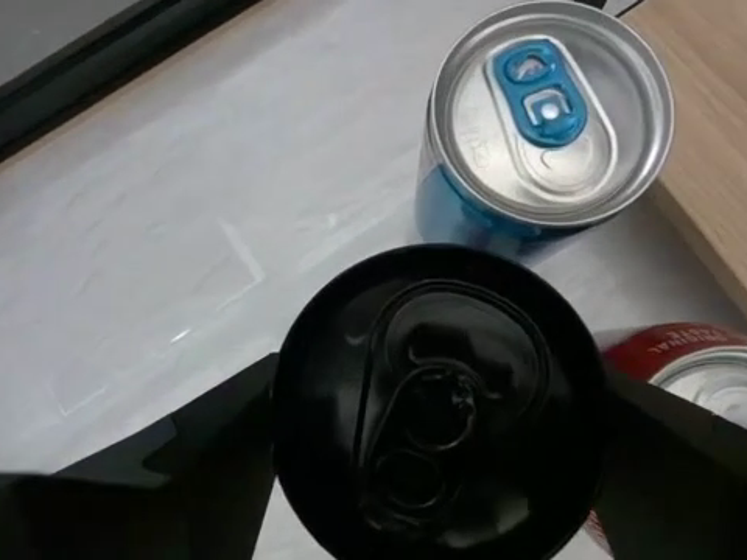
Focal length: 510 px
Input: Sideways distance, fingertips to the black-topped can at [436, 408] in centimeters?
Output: right by 0.1
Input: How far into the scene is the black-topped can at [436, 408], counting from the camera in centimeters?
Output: 8.4
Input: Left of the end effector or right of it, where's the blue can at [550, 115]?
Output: right
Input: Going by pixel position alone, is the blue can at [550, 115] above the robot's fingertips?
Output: yes
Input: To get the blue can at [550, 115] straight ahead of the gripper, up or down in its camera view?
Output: up
